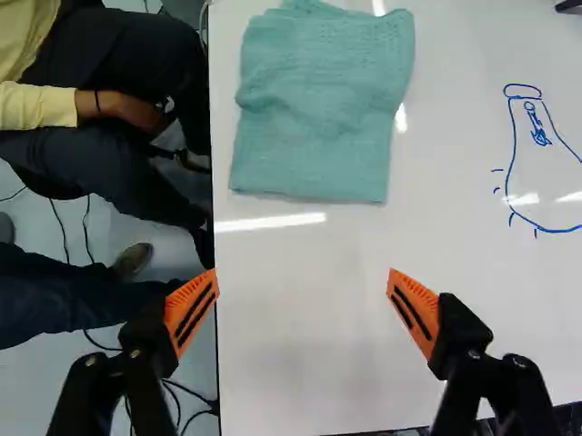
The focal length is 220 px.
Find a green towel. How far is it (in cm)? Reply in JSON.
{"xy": [318, 109], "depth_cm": 21.4}
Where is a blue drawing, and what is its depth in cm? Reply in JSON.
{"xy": [538, 136], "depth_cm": 22.3}
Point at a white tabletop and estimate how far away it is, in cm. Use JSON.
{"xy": [300, 364], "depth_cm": 19.3}
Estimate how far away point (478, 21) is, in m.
0.253
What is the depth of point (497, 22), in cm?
25.1
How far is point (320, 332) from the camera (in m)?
0.197
